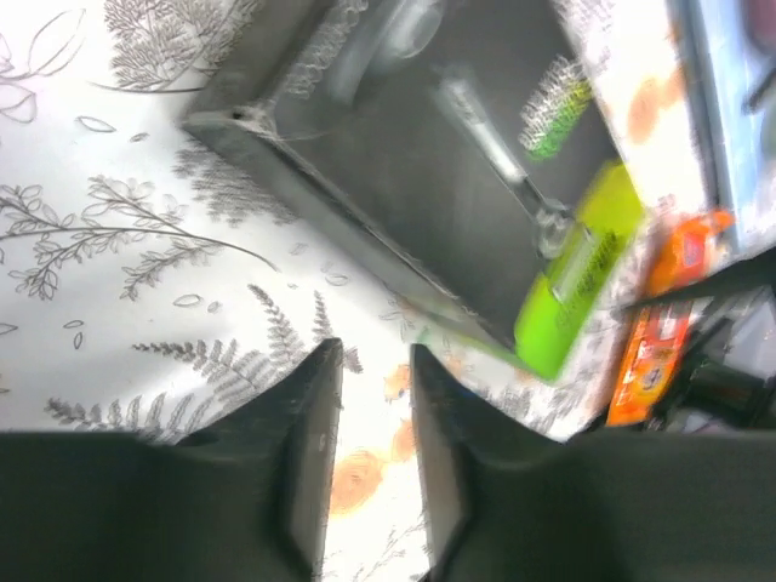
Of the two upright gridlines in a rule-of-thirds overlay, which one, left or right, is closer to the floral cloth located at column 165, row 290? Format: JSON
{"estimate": "left"}

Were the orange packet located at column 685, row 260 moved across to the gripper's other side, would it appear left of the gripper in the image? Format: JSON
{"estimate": "yes"}

